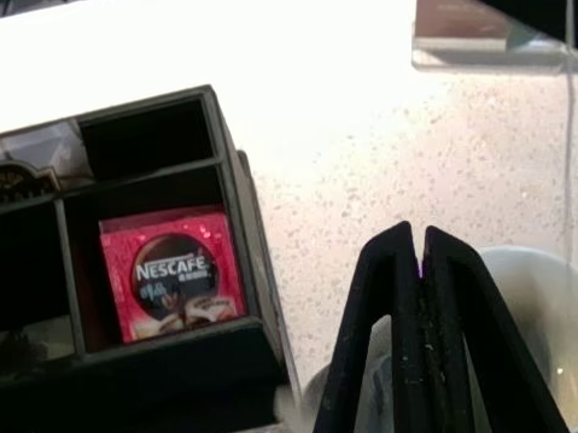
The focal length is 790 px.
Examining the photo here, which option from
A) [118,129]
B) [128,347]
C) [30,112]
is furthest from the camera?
[30,112]

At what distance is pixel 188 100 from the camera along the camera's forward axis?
1.292ft

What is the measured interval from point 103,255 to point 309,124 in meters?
0.170

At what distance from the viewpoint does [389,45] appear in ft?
1.775

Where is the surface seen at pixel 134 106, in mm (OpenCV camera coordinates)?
(-74, -53, 398)

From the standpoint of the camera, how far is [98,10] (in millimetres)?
589

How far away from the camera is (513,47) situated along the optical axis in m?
0.527

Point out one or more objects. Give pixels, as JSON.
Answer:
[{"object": "string", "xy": [571, 91]}]

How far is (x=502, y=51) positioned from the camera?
0.527m

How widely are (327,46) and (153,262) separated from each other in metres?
0.223

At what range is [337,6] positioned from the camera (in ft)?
1.857

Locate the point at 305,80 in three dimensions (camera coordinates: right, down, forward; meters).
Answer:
(0.013, -0.089, 0.531)

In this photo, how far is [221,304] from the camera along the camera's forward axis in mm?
390

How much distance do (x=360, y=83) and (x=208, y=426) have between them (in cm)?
24.7

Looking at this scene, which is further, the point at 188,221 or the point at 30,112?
the point at 30,112

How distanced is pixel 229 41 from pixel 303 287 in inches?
7.84

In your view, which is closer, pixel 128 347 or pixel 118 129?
pixel 128 347

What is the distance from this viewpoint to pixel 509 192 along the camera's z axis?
468mm
